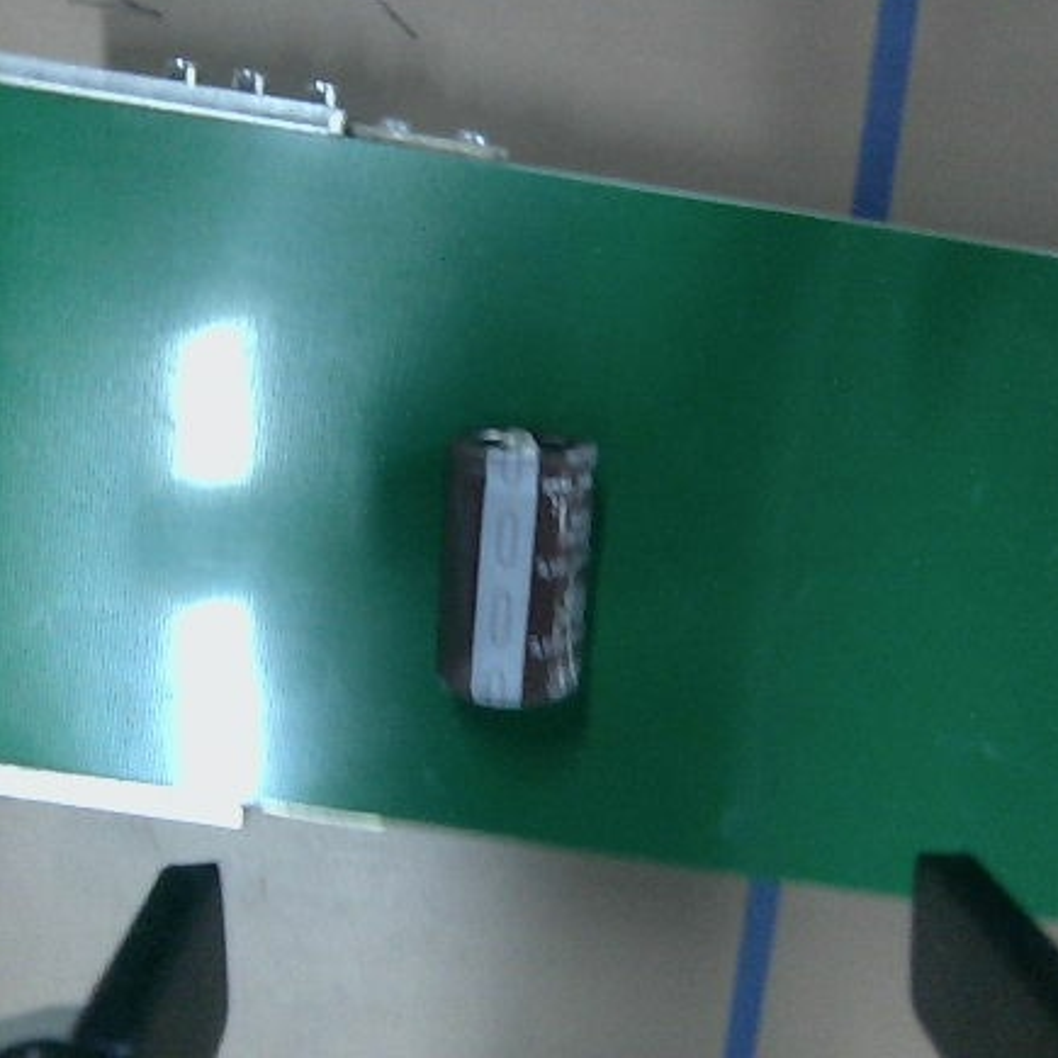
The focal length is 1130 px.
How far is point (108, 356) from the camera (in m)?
0.241
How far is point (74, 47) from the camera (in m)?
0.279
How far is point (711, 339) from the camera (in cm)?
23.6
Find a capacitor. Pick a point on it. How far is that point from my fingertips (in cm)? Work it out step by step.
Where the fingertips would meet: pixel (558, 882), depth ≈ 16.0 cm
Capacitor: pixel (521, 487), depth ≈ 23.1 cm
Forward = object depth - fingertip depth = 23.1 - 16.0 = 7.1 cm
Right of the fingertips ≈ -0.2 cm
Down from the fingertips ≈ -5.5 cm
Total distance = sqrt(forward^2 + right^2 + down^2) = sqrt(7.1^2 + (-0.2)^2 + (-5.5)^2) = 9.0 cm
